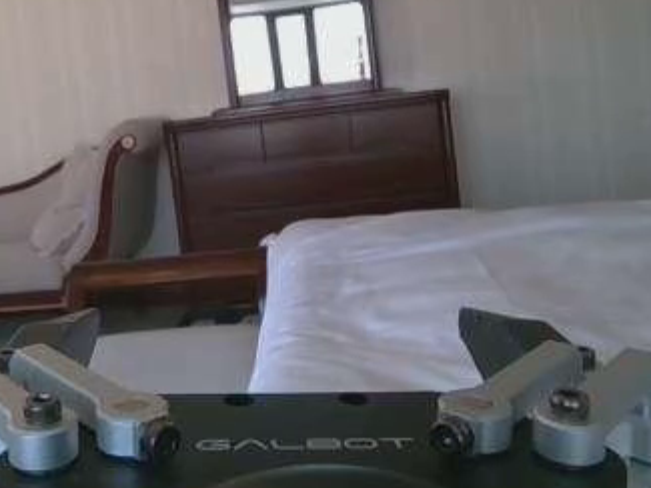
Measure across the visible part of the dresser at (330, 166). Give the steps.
Actual size ~ 114.3 cm
Endpoints: (172, 187), (452, 150)
Size in the image = sqrt((452 - 172)**2 + (187 - 150)**2) = 282 px
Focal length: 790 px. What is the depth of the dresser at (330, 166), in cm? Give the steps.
Distance from the camera = focal length * actual size / size in the image = 790 * 114.3 / 282 = 320.2 cm
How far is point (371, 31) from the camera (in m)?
3.56
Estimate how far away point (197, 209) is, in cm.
327.4
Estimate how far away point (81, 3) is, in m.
3.76
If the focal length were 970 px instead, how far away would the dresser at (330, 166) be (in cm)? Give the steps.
Distance from the camera = focal length * actual size / size in the image = 970 * 114.3 / 282 = 393.2 cm
